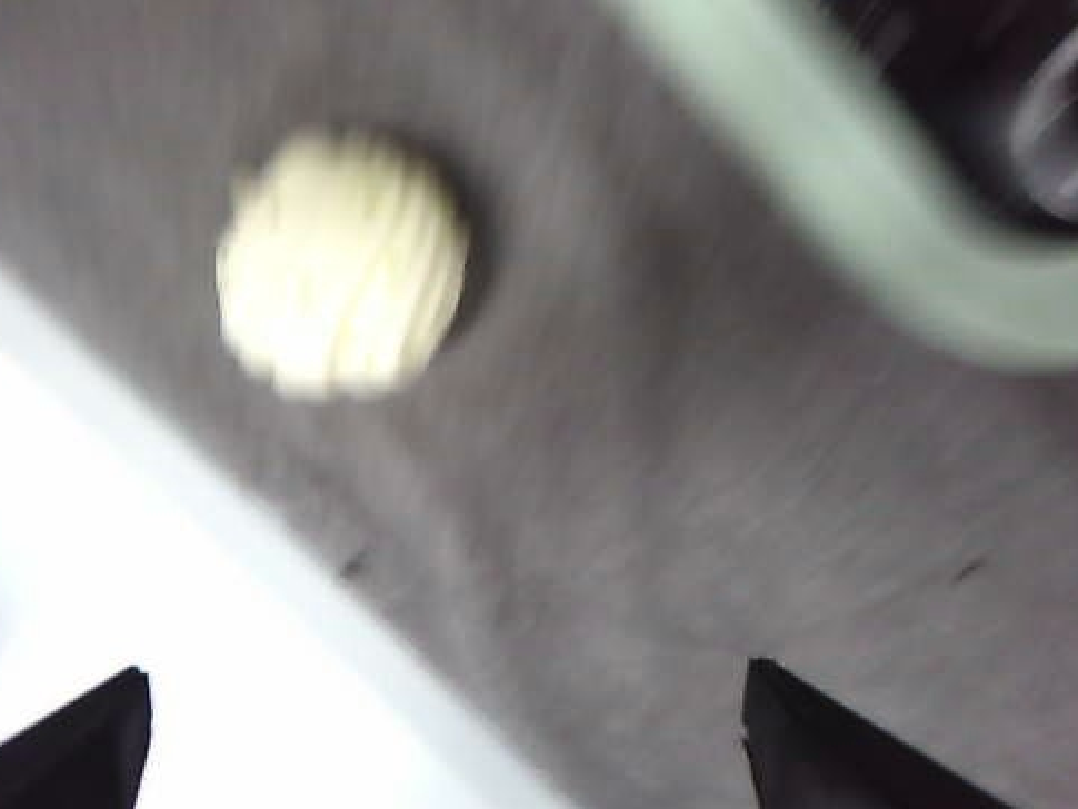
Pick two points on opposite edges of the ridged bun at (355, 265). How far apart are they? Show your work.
True span ≈ 5.4 cm
Edges: (216, 265), (467, 265)
Span in the image = 467 - 216 = 251 px
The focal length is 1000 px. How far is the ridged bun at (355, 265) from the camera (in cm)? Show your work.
Distance from the camera = focal length * true span / span in the image = 1000 * 5.4 / 251 = 21.5 cm
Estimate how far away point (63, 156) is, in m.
0.231
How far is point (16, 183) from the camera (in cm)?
23.3
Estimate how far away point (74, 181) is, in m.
0.233
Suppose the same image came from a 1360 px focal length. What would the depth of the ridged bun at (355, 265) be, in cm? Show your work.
Distance from the camera = focal length * true span / span in the image = 1360 * 5.4 / 251 = 29.3 cm
